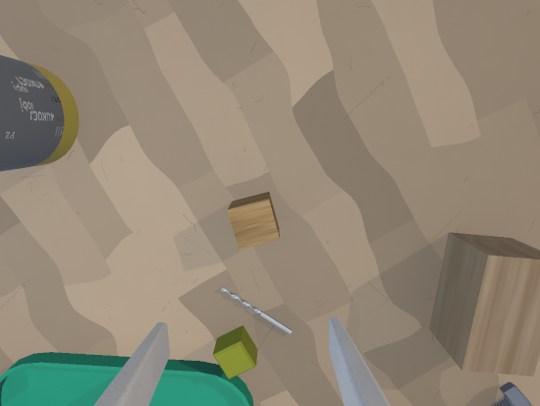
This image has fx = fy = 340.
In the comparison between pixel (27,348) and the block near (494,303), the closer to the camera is the block near (494,303).
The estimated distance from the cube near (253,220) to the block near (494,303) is 13.7 cm.
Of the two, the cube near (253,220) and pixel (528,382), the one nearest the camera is the cube near (253,220).
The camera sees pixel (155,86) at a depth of 19.9 cm.
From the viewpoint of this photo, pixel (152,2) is 18.9 cm away.
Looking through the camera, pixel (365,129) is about 20.3 cm away.
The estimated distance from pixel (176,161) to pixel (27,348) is 16.9 cm.
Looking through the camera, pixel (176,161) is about 20.8 cm away.
